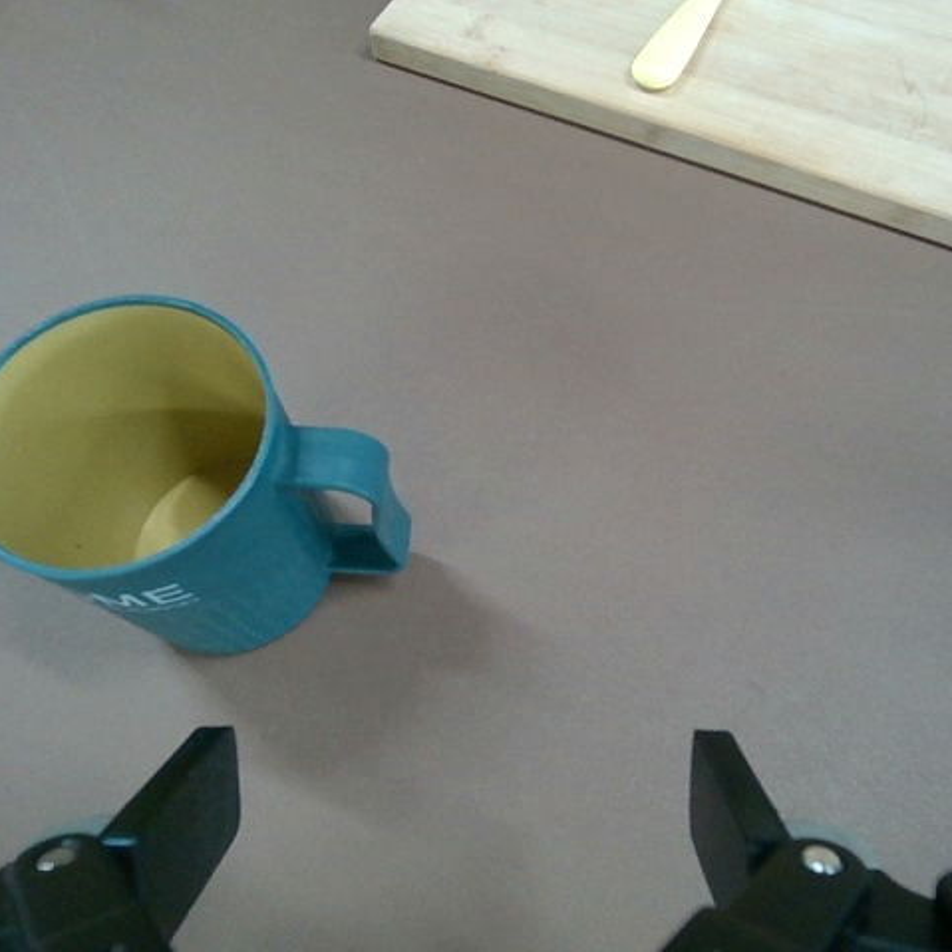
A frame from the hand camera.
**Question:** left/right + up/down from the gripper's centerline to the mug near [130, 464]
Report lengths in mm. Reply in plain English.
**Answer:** The lateral and vertical move bringing the gripper in line with the mug near [130, 464] is 122 mm left and 60 mm up.

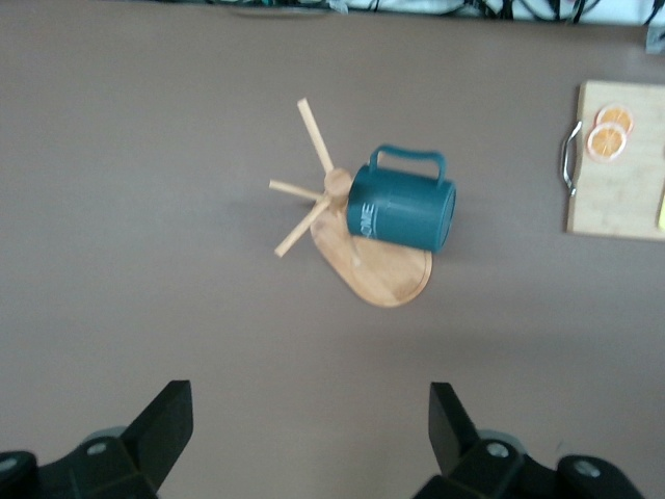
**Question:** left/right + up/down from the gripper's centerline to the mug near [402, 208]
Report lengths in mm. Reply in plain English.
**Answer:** The lateral and vertical move bringing the gripper in line with the mug near [402, 208] is 76 mm right and 86 mm up.

